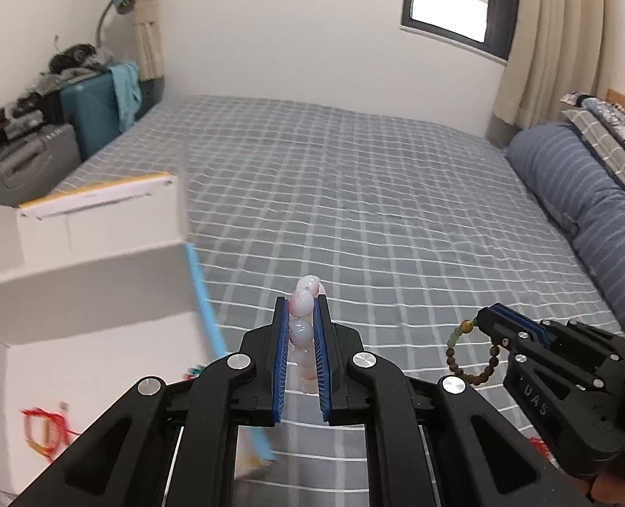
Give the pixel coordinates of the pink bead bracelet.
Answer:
(304, 329)

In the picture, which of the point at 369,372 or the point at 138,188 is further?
the point at 138,188

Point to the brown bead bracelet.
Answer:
(471,352)

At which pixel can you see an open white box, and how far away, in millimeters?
[66, 305], 245 millimeters

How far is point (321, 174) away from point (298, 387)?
541 mm

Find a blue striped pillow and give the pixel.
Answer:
(579, 193)

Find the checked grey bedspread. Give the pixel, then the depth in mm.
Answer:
(372, 193), 673 mm

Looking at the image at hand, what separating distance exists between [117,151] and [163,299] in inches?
26.88

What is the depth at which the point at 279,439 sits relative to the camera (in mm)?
250

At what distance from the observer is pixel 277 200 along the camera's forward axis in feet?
1.98

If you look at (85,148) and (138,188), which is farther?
(85,148)

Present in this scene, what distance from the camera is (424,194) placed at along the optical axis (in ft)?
2.33

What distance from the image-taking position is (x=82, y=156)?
682 mm

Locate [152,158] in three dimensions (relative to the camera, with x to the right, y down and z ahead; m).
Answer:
(-0.451, -0.263, 0.692)

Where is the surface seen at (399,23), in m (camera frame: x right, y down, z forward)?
(0.339, -0.851, 0.791)

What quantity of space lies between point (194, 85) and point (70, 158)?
61.1 centimetres

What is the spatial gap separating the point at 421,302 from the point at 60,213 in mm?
633

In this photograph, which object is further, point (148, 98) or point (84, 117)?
point (148, 98)

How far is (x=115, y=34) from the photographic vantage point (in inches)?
28.75

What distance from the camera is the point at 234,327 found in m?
0.34

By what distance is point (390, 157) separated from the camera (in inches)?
33.12

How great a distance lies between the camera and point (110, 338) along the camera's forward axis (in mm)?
292
